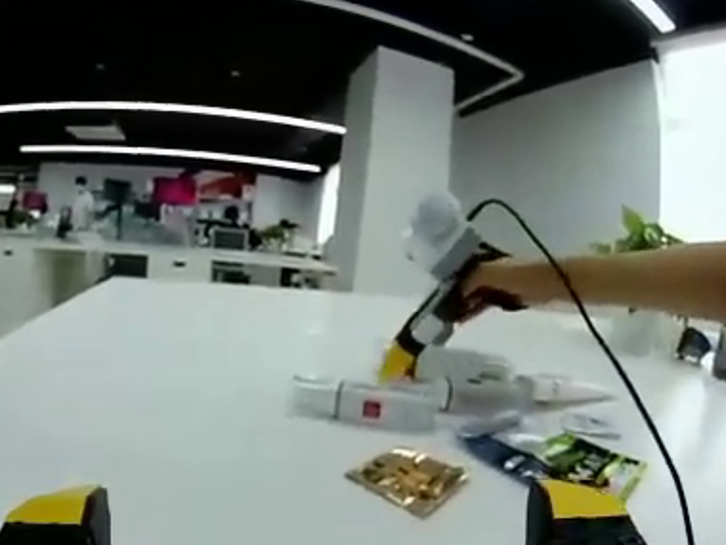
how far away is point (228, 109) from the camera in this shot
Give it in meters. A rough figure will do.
Estimated at 4.3m.
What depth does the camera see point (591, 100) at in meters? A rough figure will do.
Somewhere near 2.6m.
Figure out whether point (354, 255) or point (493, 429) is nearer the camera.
Going with point (493, 429).
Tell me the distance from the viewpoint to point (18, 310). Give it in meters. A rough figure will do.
The camera is 1.9m from point (18, 310).
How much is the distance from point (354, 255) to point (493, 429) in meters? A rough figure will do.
They're about 2.8m apart.
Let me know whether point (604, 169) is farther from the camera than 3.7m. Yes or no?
No.
